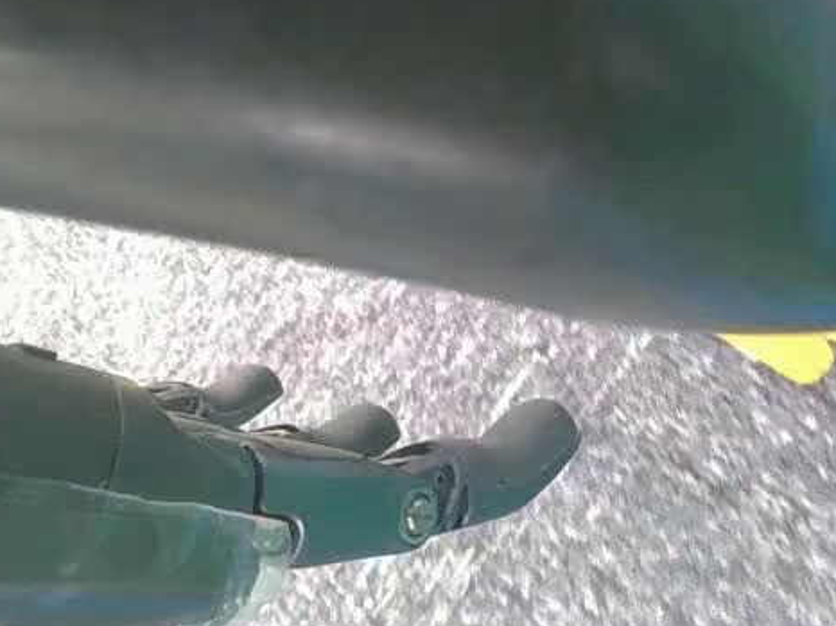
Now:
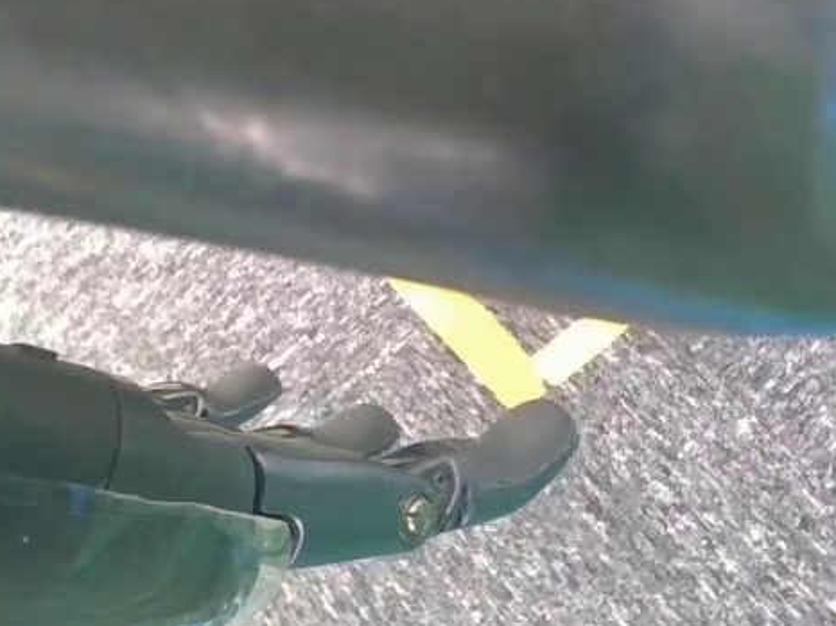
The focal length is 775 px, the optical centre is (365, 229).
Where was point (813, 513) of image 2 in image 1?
out of view
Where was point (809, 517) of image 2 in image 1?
out of view
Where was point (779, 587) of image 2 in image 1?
out of view
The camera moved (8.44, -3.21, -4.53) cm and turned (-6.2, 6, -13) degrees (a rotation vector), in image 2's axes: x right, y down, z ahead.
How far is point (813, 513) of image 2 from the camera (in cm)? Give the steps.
Same point in image 1: out of view, so can't triangulate
Estimated depth ≈ 55.2 cm
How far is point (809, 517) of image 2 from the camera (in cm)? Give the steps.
Same point in image 1: out of view, so can't triangulate
Estimated depth ≈ 55.1 cm
